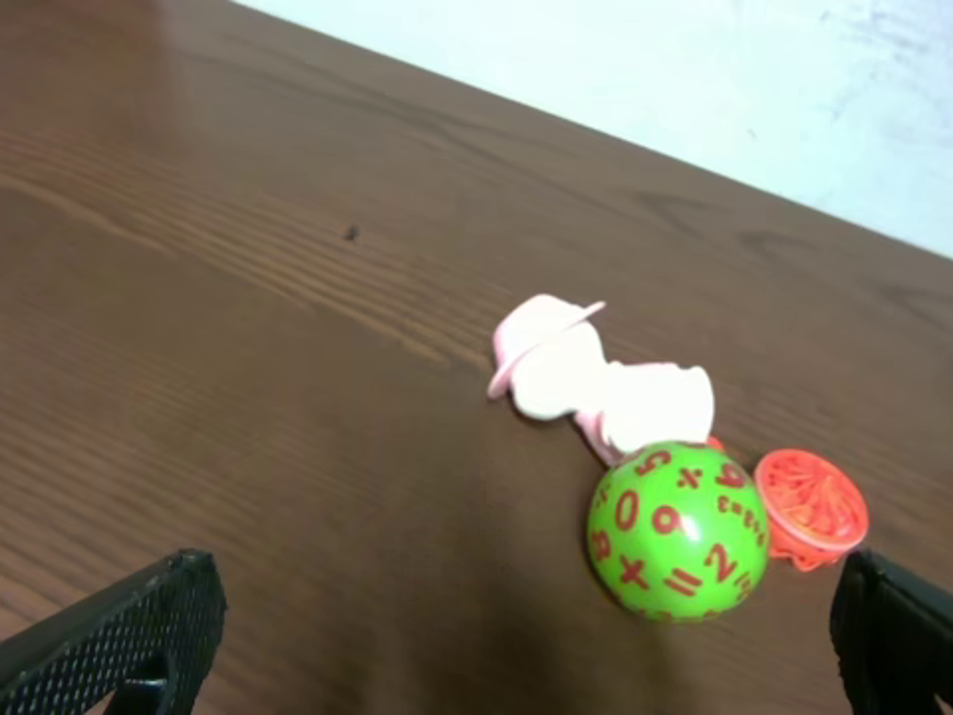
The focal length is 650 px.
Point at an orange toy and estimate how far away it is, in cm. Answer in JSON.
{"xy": [815, 503], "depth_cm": 28.1}
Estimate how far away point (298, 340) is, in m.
0.314
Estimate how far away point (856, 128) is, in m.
0.521
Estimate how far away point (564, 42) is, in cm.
54.7
